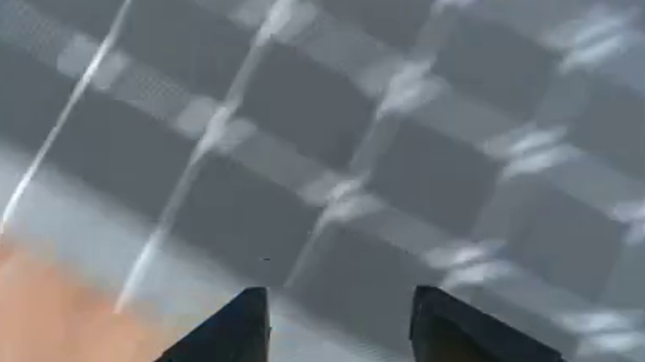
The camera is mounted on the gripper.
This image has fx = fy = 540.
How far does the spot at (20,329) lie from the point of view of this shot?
It's 12.7 cm away.
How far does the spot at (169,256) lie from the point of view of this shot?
It's 13.1 cm away.
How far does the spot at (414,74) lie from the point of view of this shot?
It's 14.0 cm away.
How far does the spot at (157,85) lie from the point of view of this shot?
It's 13.5 cm away.
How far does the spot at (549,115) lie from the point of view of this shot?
It's 14.2 cm away.
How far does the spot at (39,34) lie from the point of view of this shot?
It's 13.4 cm away.
